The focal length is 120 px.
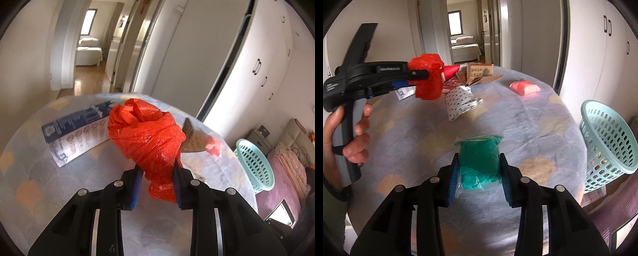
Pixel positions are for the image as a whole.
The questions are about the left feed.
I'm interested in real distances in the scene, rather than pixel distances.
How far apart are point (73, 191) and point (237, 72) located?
750 mm

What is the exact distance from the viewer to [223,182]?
0.214m

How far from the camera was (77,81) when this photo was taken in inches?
73.71

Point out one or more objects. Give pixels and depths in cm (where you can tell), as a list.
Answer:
- crumpled red plastic bag (145, 134): 9.6 cm
- patterned blue-grey table cover (58, 188)
- blue-and-white leaflet (78, 129): 13.3 cm

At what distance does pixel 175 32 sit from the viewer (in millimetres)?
716

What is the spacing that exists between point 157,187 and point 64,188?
0.421 feet

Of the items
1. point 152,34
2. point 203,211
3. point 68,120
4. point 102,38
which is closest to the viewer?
point 203,211

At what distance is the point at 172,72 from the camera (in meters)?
0.818

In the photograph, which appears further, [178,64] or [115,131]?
[178,64]

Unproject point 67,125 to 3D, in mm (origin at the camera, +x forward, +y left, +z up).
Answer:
(123, 114, 6)

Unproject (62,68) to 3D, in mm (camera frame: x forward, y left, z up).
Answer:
(1305, 1538, 992)

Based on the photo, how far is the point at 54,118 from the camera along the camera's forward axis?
18.0cm

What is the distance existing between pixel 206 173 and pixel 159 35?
37.42 inches

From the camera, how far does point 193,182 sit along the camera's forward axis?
0.074 metres

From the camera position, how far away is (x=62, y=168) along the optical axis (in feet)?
0.429

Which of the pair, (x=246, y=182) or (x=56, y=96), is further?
(x=56, y=96)

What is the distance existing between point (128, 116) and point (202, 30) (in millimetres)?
790

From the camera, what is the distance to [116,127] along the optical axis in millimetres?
107
